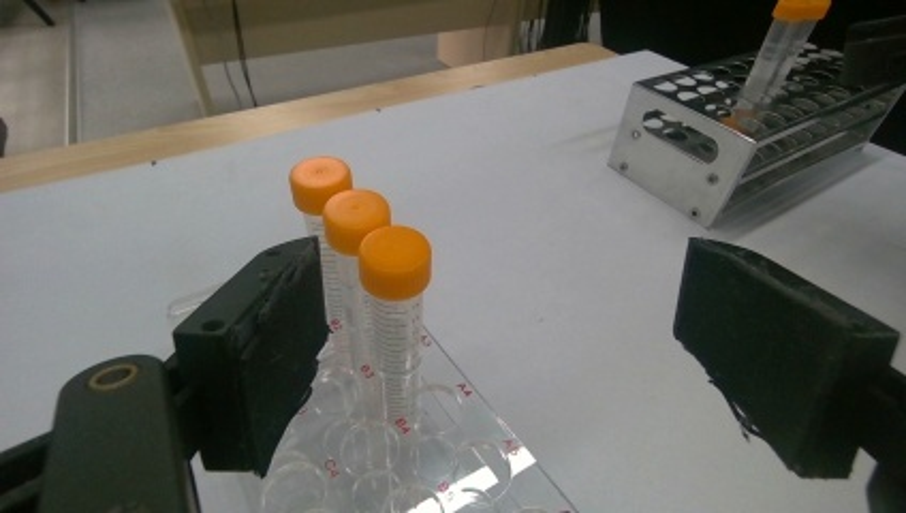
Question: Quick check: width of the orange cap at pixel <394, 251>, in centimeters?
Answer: About 1.9 centimeters, judging by the image.

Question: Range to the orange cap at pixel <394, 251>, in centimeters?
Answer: That's 13.0 centimeters.

